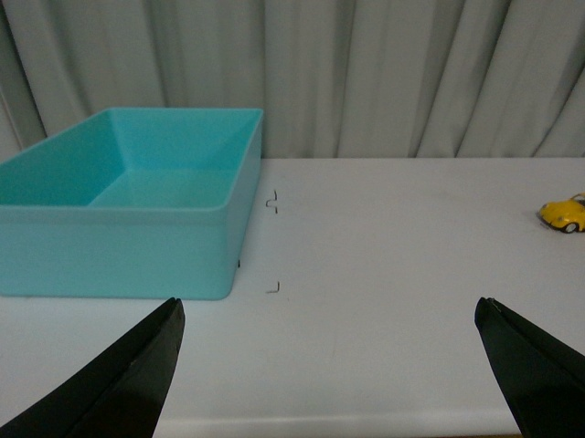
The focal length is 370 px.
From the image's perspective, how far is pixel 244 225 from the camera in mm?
425

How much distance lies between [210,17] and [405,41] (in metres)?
0.275

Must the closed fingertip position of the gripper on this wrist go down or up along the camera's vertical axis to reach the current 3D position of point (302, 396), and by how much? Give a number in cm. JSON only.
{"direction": "down", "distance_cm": 10.8}

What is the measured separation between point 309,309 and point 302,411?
0.329 ft

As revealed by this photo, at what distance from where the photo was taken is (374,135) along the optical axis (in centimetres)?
59.8

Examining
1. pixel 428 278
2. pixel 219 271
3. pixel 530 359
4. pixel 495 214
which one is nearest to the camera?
pixel 530 359

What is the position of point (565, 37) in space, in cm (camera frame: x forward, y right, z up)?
(52.4, 39.5, 27.0)

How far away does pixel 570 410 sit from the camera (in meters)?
0.071

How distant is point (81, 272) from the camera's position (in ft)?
1.104

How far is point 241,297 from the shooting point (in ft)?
1.181

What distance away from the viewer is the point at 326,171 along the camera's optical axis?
62.3cm

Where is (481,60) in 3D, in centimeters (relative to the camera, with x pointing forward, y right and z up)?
(54.7, 28.6, 24.8)

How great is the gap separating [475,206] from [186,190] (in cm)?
42.7

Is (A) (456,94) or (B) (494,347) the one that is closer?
(B) (494,347)

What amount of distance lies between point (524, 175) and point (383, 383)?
51.3 centimetres

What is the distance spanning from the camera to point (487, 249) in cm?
44.4

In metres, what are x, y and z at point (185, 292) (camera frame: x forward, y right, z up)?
(0.347, -0.102, -0.065)

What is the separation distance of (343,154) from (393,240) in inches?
8.48

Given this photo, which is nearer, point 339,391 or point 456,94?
point 339,391

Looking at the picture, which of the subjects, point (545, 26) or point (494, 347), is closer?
point (494, 347)

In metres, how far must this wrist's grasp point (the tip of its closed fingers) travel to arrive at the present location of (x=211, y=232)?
0.214

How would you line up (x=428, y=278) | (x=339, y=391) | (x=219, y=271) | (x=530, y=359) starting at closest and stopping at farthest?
(x=530, y=359), (x=339, y=391), (x=219, y=271), (x=428, y=278)

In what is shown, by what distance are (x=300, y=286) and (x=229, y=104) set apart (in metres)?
0.335

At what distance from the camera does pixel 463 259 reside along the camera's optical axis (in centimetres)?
42.7

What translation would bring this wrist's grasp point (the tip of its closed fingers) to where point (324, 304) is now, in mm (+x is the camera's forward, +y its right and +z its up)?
(253, 23, -57)

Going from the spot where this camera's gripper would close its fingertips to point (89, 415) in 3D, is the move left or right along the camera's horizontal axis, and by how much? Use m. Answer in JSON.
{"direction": "left", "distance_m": 0.043}

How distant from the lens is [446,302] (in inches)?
14.25
